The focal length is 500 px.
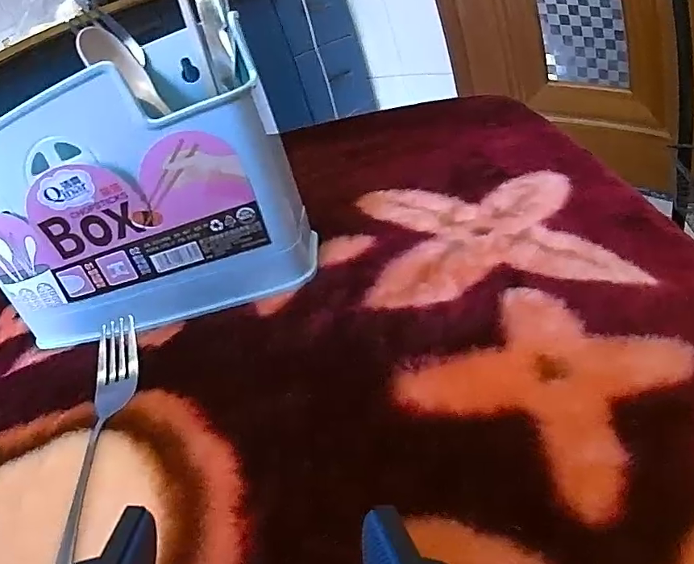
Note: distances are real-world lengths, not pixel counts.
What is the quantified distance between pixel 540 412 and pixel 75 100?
222 millimetres

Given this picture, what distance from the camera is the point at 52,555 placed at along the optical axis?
0.429 ft

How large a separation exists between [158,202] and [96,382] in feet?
0.308

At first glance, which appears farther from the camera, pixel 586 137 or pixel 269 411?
pixel 586 137

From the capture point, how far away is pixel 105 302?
0.820 ft

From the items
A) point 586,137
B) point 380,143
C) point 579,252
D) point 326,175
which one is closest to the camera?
point 579,252

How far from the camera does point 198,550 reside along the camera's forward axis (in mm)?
128

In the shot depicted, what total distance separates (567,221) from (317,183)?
0.181m

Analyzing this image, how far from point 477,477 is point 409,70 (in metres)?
1.603

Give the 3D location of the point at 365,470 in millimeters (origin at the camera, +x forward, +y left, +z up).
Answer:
(143, -7, -57)

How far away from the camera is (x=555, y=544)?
0.360 feet

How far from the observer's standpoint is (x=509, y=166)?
32.3 centimetres

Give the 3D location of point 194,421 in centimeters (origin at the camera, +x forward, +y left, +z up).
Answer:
(17.6, 5.8, -5.3)

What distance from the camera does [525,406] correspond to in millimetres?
150

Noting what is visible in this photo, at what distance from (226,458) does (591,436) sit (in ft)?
0.400

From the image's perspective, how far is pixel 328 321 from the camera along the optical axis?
0.711 ft

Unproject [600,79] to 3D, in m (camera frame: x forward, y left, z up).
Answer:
(1.233, -0.752, 0.624)

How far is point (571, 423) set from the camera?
140 mm

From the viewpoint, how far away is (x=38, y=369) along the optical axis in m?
0.244

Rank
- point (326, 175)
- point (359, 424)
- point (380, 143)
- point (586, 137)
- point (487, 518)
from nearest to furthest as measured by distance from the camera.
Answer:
point (487, 518), point (359, 424), point (326, 175), point (380, 143), point (586, 137)

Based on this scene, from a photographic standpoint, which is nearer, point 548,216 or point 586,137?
point 548,216

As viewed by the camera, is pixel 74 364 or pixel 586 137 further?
pixel 586 137

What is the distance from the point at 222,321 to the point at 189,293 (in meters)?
0.028
